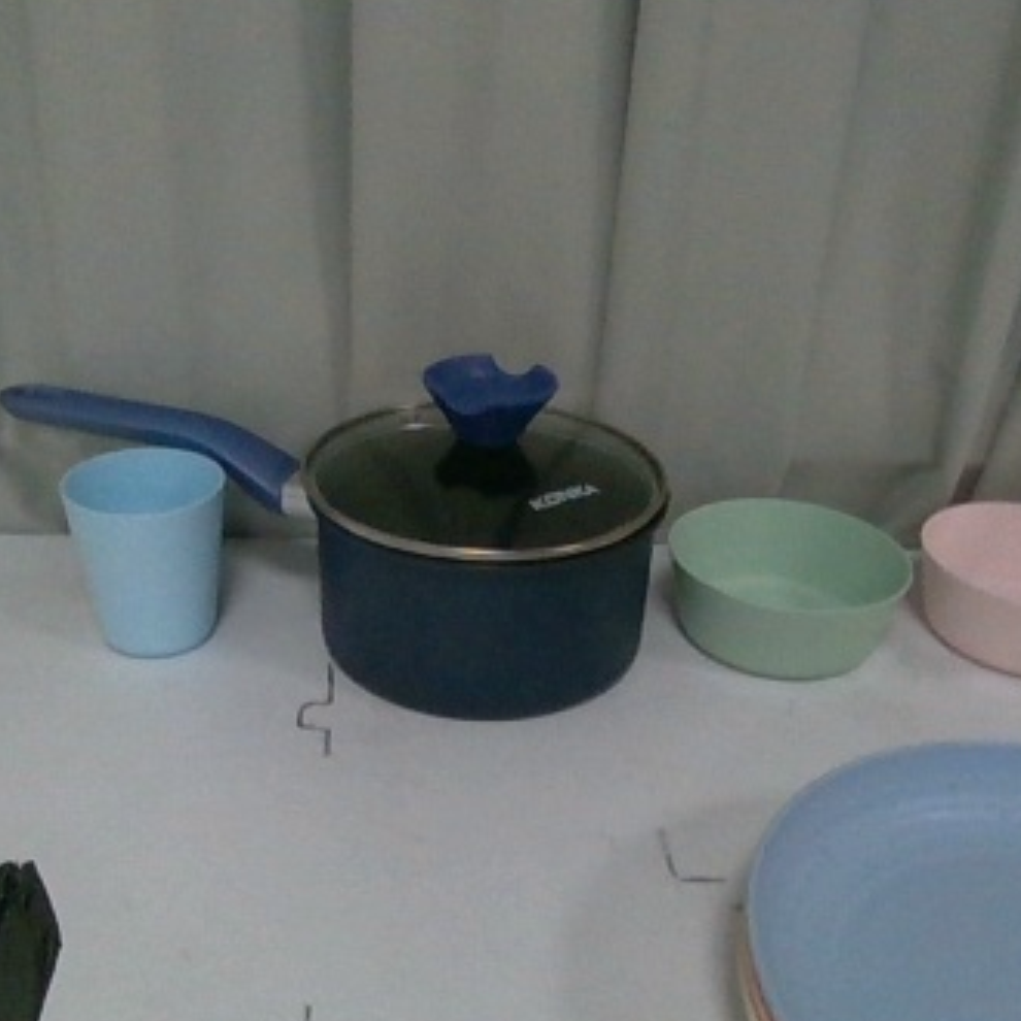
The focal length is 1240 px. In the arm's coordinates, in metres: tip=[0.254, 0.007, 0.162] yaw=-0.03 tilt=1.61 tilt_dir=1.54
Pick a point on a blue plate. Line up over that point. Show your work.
Blue plate: pixel (904, 883)
Going straight down, the gripper lands: below the picture
Error right in the picture ~ 0.180 m
Error up in the picture ~ 0.276 m
Picture right, in the arm's axes = (cos(yaw), sin(yaw)) = (cos(-0.03), sin(-0.03)) = (1.000, -0.030)
Picture up, in the arm's axes = (-sin(yaw), cos(yaw)) = (0.030, 1.000)
Move = error right * picture right + error up * picture up = 0.180 * (1.000, -0.030) + 0.276 * (0.030, 1.000) = (0.188, 0.271) m
New position = tip + move = (0.254, 0.007) + (0.188, 0.271) = (0.442, 0.278) m
Distance to move = sqrt(0.188**2 + 0.271**2) = 0.330 m
Lined up before the move (within 0.02 m)? 0.330 >= 0.02, so no
